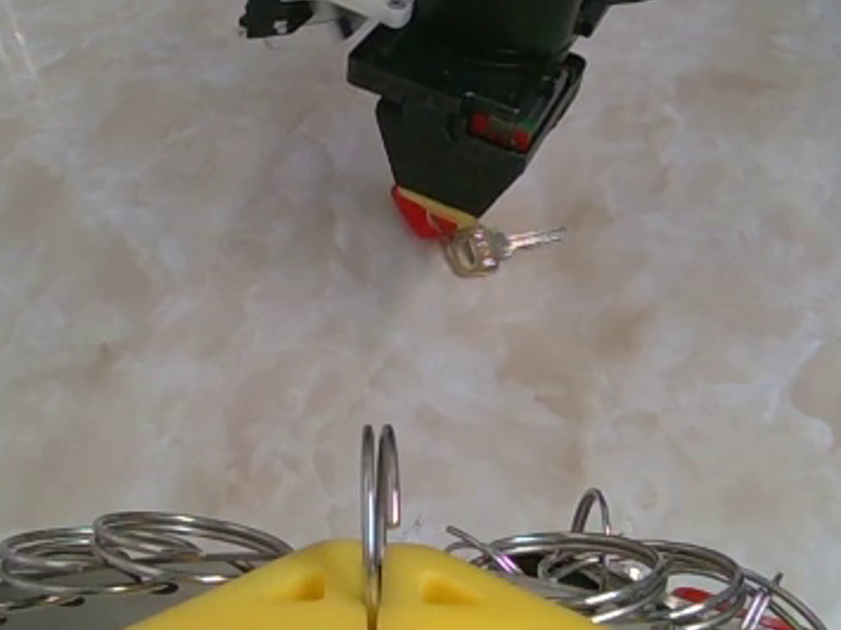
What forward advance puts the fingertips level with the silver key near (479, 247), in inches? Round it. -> 12
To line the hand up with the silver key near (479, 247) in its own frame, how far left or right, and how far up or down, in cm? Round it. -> right: 5 and down: 10
